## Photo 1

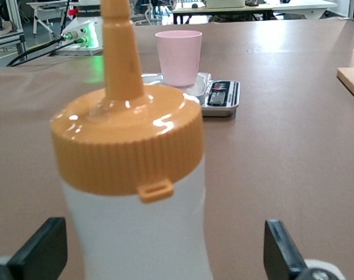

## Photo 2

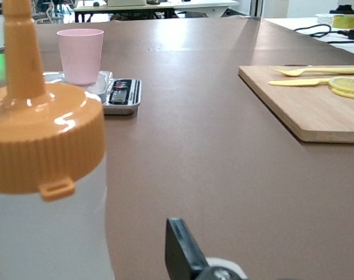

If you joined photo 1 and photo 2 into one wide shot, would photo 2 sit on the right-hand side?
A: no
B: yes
B
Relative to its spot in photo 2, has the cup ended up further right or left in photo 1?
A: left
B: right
B
